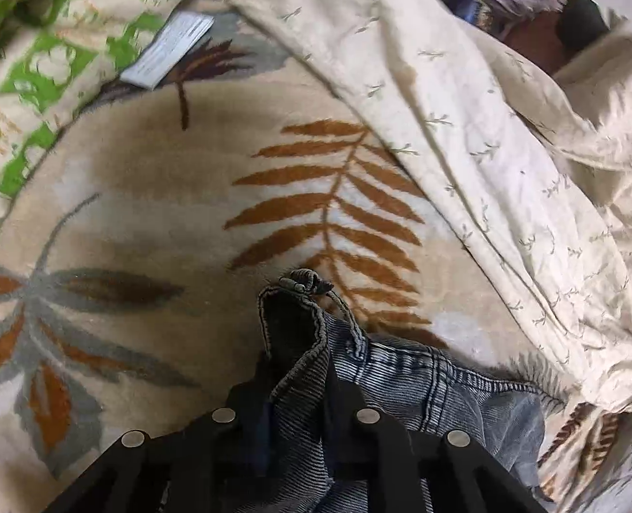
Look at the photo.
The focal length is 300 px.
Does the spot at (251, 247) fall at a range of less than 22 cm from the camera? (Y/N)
Y

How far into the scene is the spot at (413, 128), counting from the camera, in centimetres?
about 15.7 cm

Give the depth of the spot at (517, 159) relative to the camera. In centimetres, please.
about 16.9 cm

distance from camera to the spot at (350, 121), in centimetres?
about 15.9 cm

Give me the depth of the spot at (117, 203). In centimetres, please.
about 11.4 cm

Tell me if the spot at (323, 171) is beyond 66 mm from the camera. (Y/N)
Y

